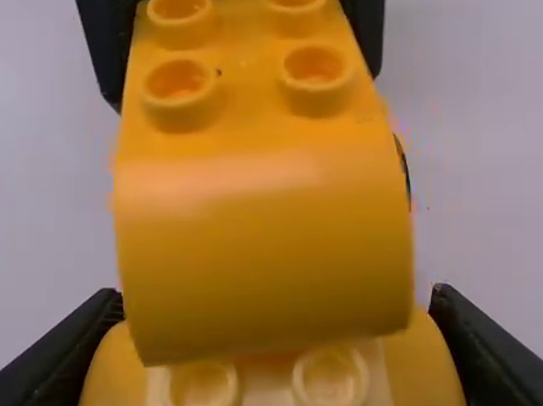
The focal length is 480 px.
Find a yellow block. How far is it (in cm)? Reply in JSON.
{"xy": [262, 220], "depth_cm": 5.2}
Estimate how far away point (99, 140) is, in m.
0.145
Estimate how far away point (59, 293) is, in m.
0.114
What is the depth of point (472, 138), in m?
0.140
